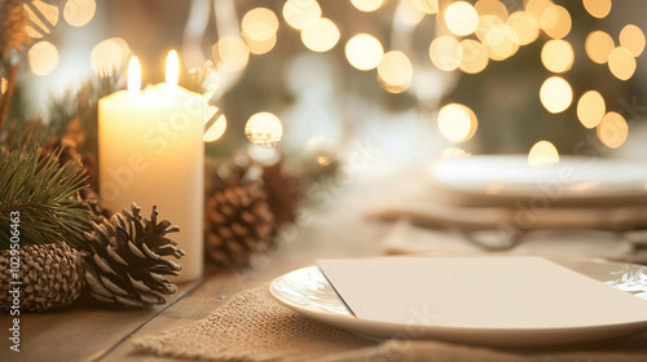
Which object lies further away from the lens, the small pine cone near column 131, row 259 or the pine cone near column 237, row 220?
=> The pine cone
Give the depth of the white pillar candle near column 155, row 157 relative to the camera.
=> 768 mm
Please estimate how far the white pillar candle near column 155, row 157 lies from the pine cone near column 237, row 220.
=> 127 mm
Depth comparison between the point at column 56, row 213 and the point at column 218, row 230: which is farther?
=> The point at column 218, row 230
